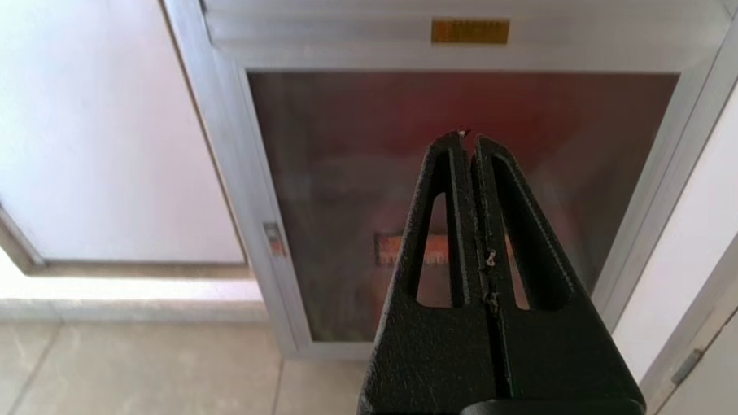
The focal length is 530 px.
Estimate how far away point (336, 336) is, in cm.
106.2
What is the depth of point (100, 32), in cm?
85.2
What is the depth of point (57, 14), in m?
0.830
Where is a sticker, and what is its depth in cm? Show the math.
Pixel: (456, 31)
Edges: (431, 32), (508, 32)
Span in the image = 508 − 431 = 77 px
Real span ≈ 9.2 cm
Distance from the camera = focal length × real span ÷ span in the image = 530 × 9.2 ÷ 77 = 63.3 cm
